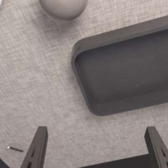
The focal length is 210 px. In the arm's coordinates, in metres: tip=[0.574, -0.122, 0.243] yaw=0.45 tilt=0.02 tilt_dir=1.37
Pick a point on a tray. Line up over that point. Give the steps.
Tray: pixel (141, 64)
Going straight down, the gripper lands at: (88, 17)
Error right in the picture ≈ 0.099 m
Error up in the picture ≈ -0.083 m
Picture right, in the arm's axes = (cos(yaw), sin(yaw)) = (cos(0.45), sin(0.45)) = (0.900, 0.435)
Picture up, in the arm's axes = (-sin(yaw), cos(yaw)) = (-0.435, 0.900)
Move = error right × picture right + error up × picture up = 0.099 × (0.900, 0.435) + (-0.083) × (-0.435, 0.900) = (0.125, -0.032) m
Target = tip + move = (0.574, -0.122) + (0.125, -0.032) = (0.699, -0.154) m
Distance to move = √(0.125² + (-0.032)²) = 0.129 m
Lined up to begin with (within 0.02 m)? 0.129 ≥ 0.02, so no
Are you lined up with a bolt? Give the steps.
Bolt: pixel (15, 149)
Going straight down, the gripper lands at: (88, 17)
Error right in the picture ≈ -0.176 m
Error up in the picture ≈ -0.332 m
Picture right, in the arm's axes = (cos(yaw), sin(yaw)) = (cos(0.45), sin(0.45)) = (0.900, 0.435)
Picture up, in the arm's axes = (-sin(yaw), cos(yaw)) = (-0.435, 0.900)
Move = error right × picture right + error up × picture up = -0.176 × (0.900, 0.435) + (-0.332) × (-0.435, 0.900) = (-0.014, -0.375) m
Target = tip + move = (0.574, -0.122) + (-0.014, -0.375) = (0.560, -0.497) m
Distance to move = √((-0.014)² + (-0.375)²) = 0.375 m
Lined up (within 0.02 m)? 0.375 ≥ 0.02, so no
